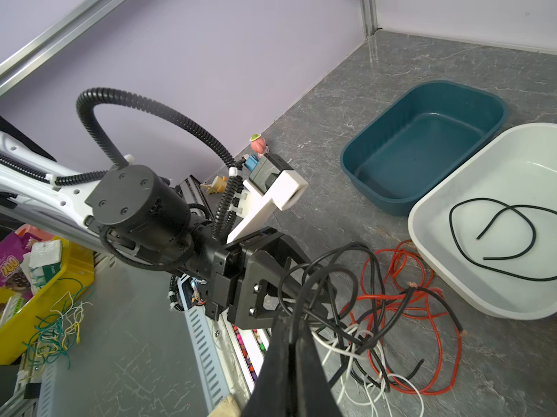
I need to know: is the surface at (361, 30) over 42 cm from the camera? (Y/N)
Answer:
Y.
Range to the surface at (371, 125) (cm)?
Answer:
Around 42.8 cm.
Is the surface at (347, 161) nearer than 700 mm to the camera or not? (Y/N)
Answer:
Y.
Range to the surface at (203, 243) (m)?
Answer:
Estimated at 0.249 m.
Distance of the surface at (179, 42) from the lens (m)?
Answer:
0.530 m from the camera.
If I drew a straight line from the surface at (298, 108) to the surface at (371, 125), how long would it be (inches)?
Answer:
~11.6 in
